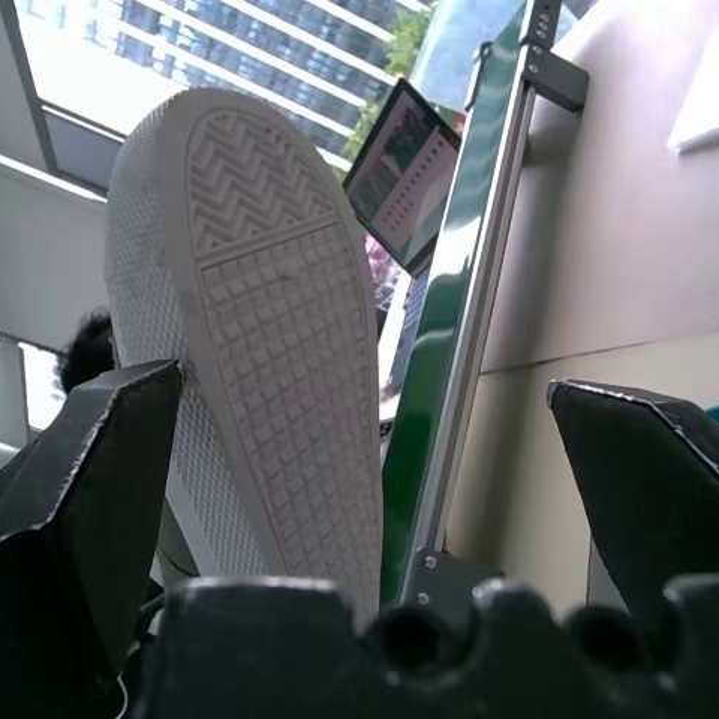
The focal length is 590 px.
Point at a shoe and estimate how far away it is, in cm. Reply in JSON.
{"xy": [240, 277], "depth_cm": 11.2}
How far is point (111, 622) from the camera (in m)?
0.067
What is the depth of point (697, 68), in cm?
38.3
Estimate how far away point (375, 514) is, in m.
0.138
